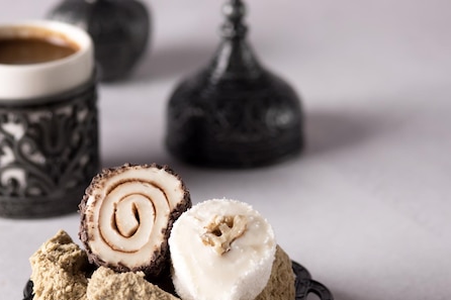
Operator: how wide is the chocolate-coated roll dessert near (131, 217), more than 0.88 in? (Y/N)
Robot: Y
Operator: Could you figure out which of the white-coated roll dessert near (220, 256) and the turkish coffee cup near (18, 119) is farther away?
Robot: Farther: the turkish coffee cup
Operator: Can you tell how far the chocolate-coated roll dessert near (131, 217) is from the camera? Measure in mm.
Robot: Around 624 mm.
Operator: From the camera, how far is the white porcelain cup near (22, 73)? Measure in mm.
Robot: Its depth is about 734 mm.
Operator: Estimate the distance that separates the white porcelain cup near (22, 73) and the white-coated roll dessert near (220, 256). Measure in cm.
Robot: Close to 17.2 cm.
